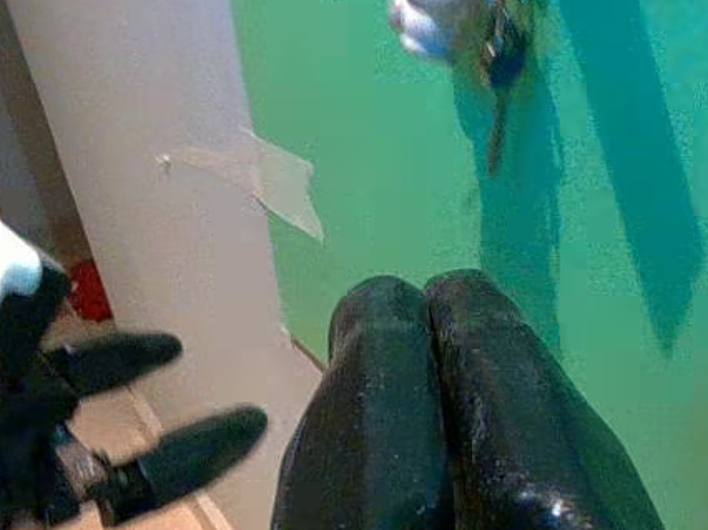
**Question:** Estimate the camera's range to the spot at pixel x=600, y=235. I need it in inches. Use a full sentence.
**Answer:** From where the picture was taken, the spot at pixel x=600, y=235 is about 7.6in away.

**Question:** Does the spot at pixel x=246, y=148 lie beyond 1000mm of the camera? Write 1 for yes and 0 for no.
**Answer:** 0

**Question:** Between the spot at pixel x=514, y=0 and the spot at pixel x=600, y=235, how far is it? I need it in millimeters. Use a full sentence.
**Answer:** The Euclidean distance from the spot at pixel x=600, y=235 to the spot at pixel x=514, y=0 measures 70mm.

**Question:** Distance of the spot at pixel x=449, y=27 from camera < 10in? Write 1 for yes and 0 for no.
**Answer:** 1

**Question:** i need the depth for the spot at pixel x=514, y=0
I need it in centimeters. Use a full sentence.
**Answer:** The spot at pixel x=514, y=0 sits 17.9cm from the camera.

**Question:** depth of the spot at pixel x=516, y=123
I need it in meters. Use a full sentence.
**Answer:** From where the picture was taken, the spot at pixel x=516, y=123 is about 0.204m away.

